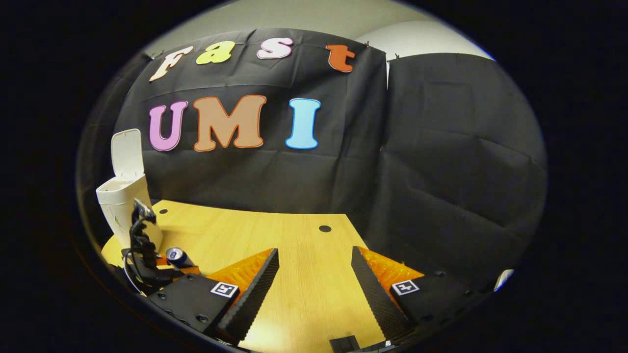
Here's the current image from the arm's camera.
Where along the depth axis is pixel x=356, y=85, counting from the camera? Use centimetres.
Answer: 61.9 centimetres
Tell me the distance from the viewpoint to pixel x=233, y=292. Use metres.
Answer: 0.063 metres
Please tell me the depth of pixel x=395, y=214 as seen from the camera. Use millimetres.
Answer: 738 millimetres
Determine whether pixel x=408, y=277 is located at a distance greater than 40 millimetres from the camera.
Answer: yes
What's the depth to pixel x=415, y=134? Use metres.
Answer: 0.576 metres
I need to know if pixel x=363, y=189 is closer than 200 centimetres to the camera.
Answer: yes
